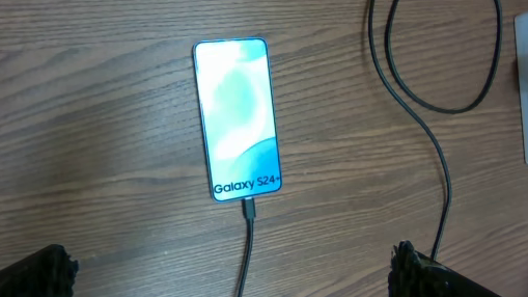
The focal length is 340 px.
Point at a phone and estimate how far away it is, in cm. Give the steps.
Location: (232, 71)
Edges: (229, 39), (247, 196)
Span in pixels = sqrt((247 - 229)**2 + (196 - 39)**2) = 158 px
Real span ~ 15.7 cm
Distance = focal length * real span / span in pixels = 340 * 15.7 / 158 = 33.8 cm
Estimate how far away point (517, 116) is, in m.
0.456
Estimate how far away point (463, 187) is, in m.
0.437
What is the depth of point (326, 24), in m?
0.367
